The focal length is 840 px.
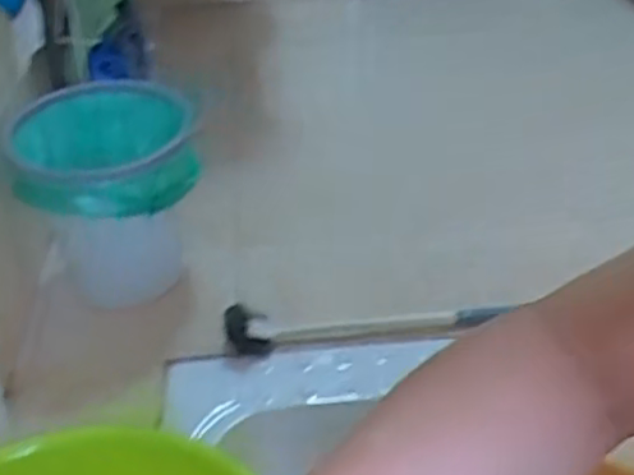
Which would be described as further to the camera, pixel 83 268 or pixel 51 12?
pixel 51 12

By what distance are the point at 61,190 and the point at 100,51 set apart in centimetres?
40.1

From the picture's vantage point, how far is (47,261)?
121.8 centimetres

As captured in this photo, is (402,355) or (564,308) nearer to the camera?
(564,308)

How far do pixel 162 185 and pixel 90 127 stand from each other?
6.77 inches

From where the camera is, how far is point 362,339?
1.199 metres

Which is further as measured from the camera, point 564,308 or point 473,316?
point 473,316

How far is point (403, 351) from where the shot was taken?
1.170 metres

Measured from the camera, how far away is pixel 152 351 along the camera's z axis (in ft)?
4.437

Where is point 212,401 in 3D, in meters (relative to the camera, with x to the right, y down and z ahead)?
(-0.141, 0.223, 1.134)

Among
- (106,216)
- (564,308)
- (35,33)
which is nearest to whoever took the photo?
(564,308)

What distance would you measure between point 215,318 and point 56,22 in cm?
56.1

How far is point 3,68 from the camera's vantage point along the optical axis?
1.001 m

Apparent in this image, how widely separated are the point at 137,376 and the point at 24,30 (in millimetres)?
619

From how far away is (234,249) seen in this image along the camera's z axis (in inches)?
55.62

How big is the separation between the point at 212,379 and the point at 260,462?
5.32 inches

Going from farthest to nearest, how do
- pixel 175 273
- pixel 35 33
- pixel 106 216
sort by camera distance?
pixel 175 273, pixel 106 216, pixel 35 33

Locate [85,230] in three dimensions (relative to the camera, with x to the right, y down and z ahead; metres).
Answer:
(-0.329, -0.010, 1.180)

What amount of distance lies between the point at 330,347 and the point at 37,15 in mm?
584

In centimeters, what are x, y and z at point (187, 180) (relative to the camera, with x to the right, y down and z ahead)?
(-18.7, -8.2, 120.2)

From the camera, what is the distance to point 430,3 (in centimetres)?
220.0

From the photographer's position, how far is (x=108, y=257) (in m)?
1.221

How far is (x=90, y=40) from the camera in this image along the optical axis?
1.357 metres
